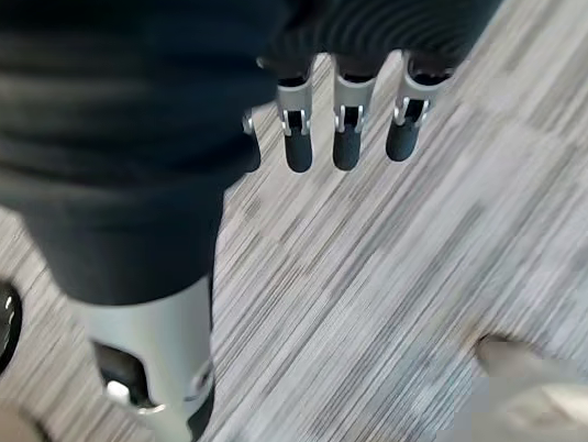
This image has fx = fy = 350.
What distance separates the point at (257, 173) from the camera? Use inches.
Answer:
about 33.3in
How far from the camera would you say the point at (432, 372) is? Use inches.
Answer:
about 22.4in
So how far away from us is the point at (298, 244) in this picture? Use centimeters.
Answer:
about 73.7cm
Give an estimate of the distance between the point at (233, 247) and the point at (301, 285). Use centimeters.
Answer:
about 20.1cm
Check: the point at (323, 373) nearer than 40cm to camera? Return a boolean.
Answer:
false
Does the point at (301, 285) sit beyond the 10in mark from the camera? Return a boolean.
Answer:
true
